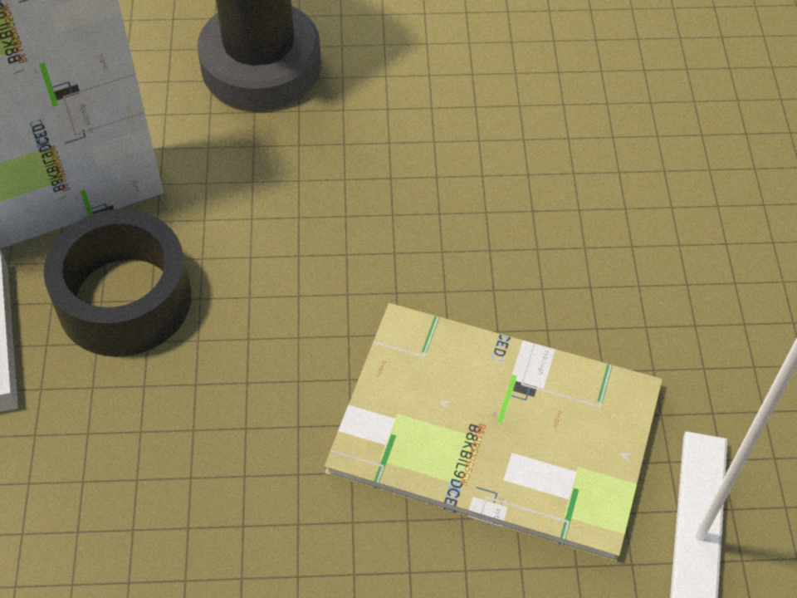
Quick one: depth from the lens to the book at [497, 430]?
Roughly 915 mm.
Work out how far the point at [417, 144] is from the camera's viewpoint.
Its depth is about 1078 mm.
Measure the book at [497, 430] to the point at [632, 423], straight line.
About 98 mm.
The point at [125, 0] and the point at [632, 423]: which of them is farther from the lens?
The more distant is the point at [125, 0].
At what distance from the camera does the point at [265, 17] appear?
It's roughly 1034 mm from the lens.
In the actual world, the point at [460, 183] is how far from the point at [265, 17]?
I'd say 209 mm.
